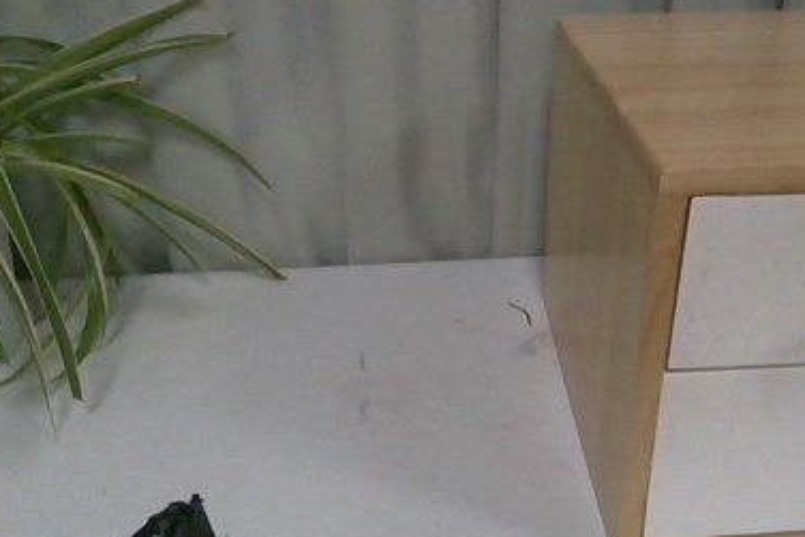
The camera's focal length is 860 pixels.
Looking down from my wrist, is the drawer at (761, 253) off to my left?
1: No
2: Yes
1

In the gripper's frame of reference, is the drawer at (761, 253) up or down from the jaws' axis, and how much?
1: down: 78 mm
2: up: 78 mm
1

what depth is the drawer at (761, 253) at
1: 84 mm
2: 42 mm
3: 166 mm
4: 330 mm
4

